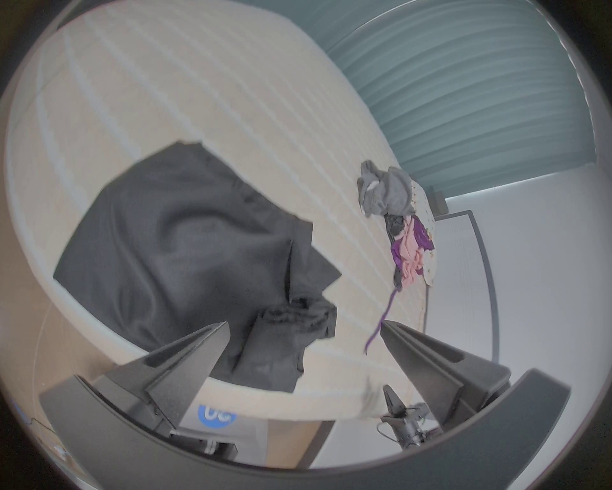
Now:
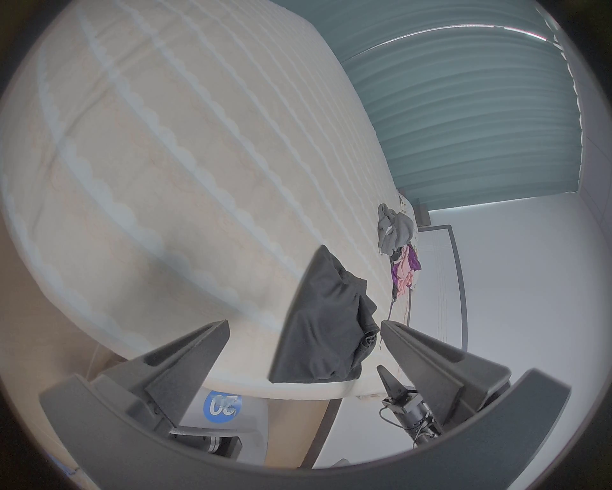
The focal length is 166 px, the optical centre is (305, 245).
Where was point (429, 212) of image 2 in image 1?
[446, 200]
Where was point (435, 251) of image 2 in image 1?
[455, 240]
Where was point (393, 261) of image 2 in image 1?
[393, 236]
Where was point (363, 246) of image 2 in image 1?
[316, 184]
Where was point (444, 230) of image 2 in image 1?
[464, 216]
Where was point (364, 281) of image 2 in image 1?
[306, 225]
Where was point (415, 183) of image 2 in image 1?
[426, 168]
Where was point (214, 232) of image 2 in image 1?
out of view
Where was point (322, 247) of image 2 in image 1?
[197, 142]
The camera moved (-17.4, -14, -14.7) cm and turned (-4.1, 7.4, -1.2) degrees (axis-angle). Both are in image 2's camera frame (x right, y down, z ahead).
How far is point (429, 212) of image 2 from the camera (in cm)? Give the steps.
In image 1: (446, 200)
Lens distortion: too large to triangulate
Estimated depth ≈ 158.1 cm
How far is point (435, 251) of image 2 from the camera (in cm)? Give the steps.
In image 1: (455, 240)
Lens distortion: too large to triangulate
Estimated depth ≈ 124.6 cm
